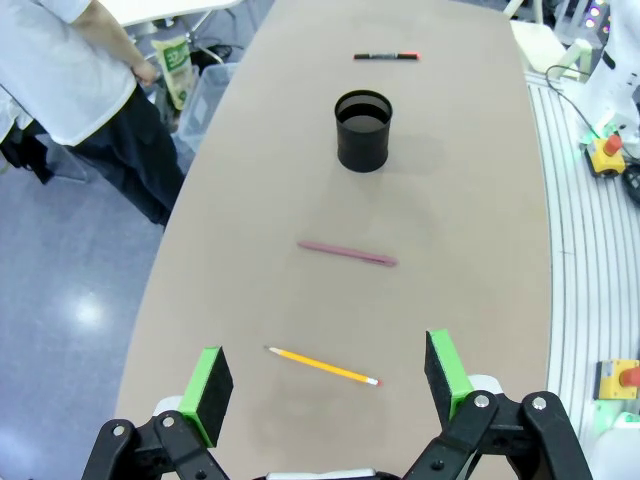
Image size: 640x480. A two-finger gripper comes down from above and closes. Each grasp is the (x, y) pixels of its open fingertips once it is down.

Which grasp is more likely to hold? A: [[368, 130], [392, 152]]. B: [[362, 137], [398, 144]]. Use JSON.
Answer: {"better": "A", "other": "slips"}

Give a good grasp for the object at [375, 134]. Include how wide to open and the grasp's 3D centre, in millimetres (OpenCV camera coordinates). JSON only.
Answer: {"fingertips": [[335, 141], [392, 136]], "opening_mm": 82, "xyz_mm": [59, -156, 500]}

